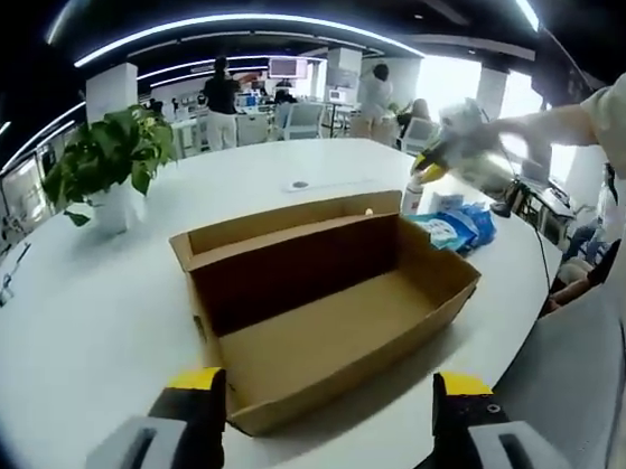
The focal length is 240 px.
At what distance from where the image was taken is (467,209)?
445 mm

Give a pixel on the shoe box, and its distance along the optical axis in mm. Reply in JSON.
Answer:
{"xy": [330, 309], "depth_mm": 288}

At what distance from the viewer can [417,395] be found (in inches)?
7.44

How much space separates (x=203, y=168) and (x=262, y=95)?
4.839 metres

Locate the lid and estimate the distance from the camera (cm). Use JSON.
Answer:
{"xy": [286, 222], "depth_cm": 41.7}

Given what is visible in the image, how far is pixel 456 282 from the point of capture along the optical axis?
0.254 metres

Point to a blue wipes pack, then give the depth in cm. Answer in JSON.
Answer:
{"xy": [448, 228], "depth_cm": 40.9}

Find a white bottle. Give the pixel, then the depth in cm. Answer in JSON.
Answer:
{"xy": [411, 198], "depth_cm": 43.3}

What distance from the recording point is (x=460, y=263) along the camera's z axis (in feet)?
0.802

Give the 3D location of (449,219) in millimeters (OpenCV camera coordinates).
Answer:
(289, -38, 443)

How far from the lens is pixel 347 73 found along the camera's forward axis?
308.2cm

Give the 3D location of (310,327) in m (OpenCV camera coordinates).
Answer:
(-0.004, 0.109, 0.264)

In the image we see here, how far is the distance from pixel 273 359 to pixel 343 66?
5815 millimetres

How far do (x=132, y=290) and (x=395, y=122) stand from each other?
10.192ft

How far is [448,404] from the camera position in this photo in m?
0.064

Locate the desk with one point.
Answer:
[84, 298]

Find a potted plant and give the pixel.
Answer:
(106, 175)

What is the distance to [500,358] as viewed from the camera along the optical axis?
8.30 inches

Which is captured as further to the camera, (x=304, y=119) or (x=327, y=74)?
(x=327, y=74)

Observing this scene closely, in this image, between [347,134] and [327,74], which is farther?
[347,134]

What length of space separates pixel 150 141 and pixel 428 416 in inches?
28.21

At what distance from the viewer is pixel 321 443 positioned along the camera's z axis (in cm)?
15.2

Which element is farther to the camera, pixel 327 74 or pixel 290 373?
pixel 327 74
